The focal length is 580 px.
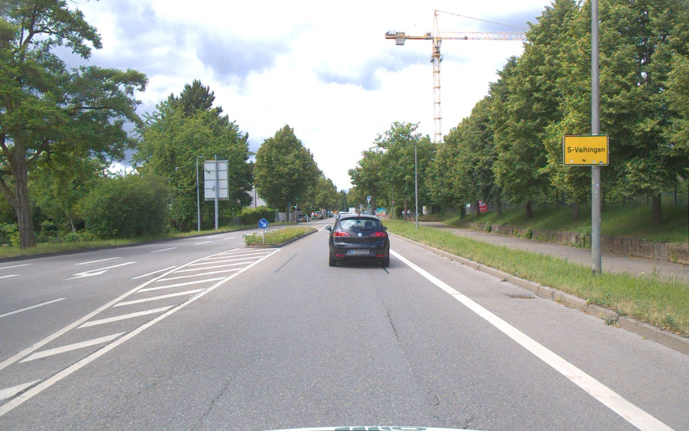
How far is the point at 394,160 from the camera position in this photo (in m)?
63.4

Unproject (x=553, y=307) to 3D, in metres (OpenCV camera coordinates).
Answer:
(3.22, 1.45, 9.17)

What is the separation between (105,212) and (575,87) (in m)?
23.9

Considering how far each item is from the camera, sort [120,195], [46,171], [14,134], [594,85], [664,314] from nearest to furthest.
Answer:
[664,314] < [14,134] < [594,85] < [46,171] < [120,195]

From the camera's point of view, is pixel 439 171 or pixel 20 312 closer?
pixel 20 312

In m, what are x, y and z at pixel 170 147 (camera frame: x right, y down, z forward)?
(-17.28, -5.95, 55.90)

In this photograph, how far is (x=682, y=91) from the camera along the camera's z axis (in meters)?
16.9

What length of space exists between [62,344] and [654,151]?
21.1 metres

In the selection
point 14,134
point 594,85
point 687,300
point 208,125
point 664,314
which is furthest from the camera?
point 208,125

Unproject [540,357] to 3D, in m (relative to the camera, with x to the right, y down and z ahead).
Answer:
(1.98, 1.44, 6.03)

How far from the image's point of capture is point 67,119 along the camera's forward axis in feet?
81.6

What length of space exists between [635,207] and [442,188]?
1160 inches

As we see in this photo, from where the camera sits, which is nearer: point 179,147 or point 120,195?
point 120,195

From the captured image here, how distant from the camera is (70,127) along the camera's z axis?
24.5 m

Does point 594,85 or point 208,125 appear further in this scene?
point 208,125

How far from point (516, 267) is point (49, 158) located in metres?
22.2

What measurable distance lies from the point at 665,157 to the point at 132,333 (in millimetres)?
22496

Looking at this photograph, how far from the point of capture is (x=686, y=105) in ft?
57.2

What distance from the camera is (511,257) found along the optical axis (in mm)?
14712

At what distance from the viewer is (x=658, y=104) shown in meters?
21.5

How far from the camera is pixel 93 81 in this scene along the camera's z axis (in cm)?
2486

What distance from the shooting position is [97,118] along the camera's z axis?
26.1m

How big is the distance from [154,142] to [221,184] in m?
9.46
